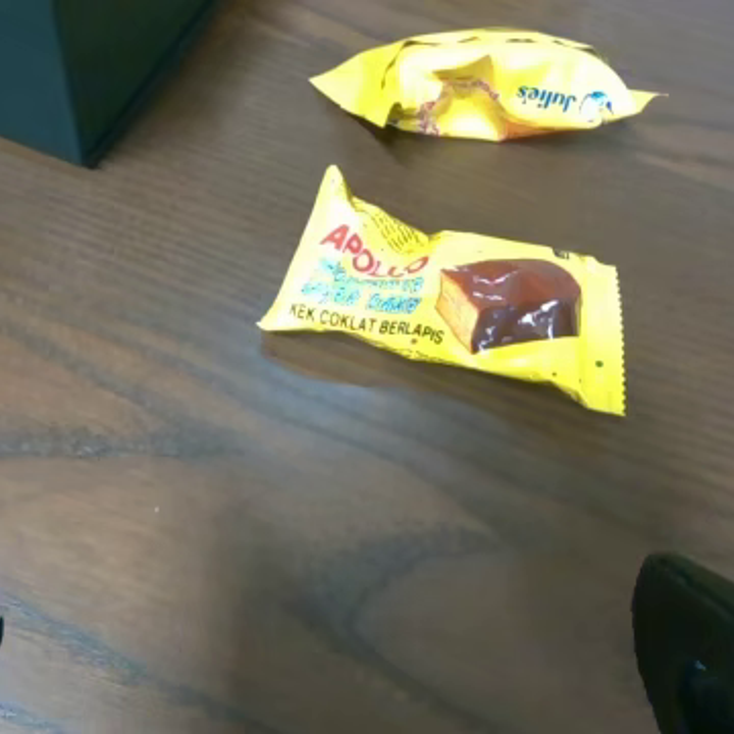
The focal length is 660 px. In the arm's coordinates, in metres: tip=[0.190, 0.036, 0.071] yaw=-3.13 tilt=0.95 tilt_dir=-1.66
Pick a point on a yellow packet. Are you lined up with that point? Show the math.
Yellow packet: at (488, 304)
Going straight down, the gripper lands at: (259, 662)
Gap right in the image ≈ 0.062 m
Gap up in the image ≈ 0.095 m
Image right, in the arm's axes = (cos(yaw), sin(yaw)) = (cos(-3.13), sin(-3.13)) = (-1.000, -0.012)
Image up, in the arm's axes = (-sin(yaw), cos(yaw)) = (0.012, -1.000)
Move = gap right * image right + gap up * image up = 0.062 * (-1.000, -0.012) + 0.095 * (0.012, -1.000) = (-0.061, -0.096) m
Target = tip + move = (0.190, 0.036) + (-0.061, -0.096) = (0.129, -0.060) m
Distance to move = sqrt((-0.061)^2 + (-0.096)^2) = 0.114 m
Lined up (within 0.02 m)? 0.114 >= 0.02, so no
